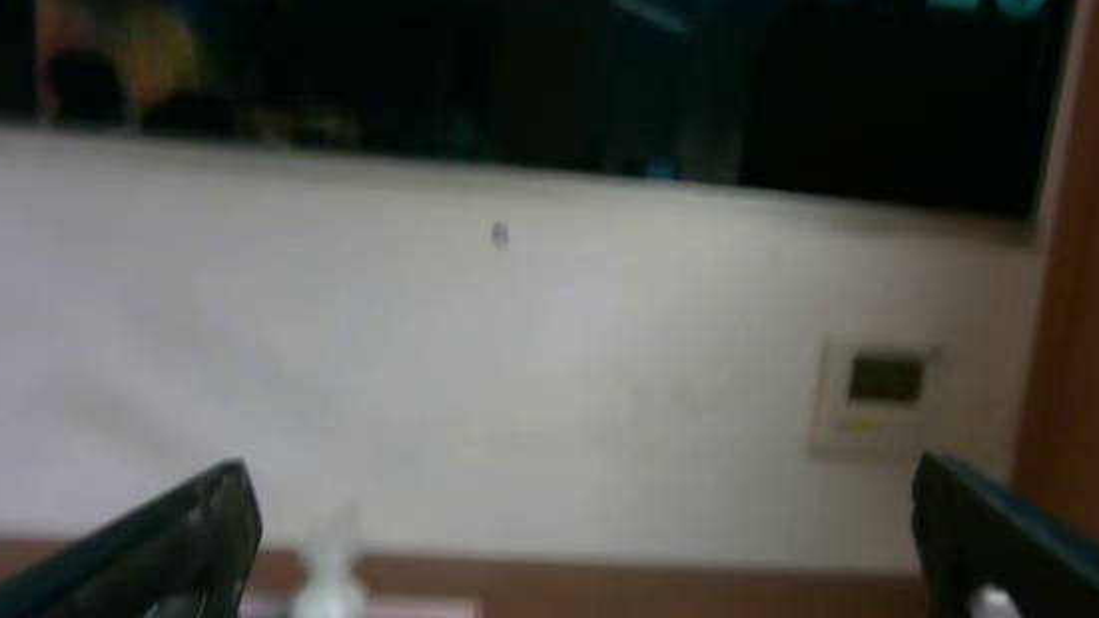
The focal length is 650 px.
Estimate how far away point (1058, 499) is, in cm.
64.6
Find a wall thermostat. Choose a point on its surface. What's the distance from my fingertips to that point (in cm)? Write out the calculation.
Where the fingertips would meet: pixel (567, 494), depth ~ 9.5 cm
Wall thermostat: pixel (882, 375), depth ~ 67.0 cm
Forward = object depth - fingertip depth = 67.0 - 9.5 = 57.5 cm
Right of the fingertips ~ 32.7 cm
Down from the fingertips ~ 8.9 cm
Straight-line distance = sqrt(forward**2 + right**2 + down**2) = sqrt(57.5**2 + 32.7**2 + 8.9**2) = 66.7 cm
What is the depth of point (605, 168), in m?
0.635
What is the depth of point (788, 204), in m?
0.647
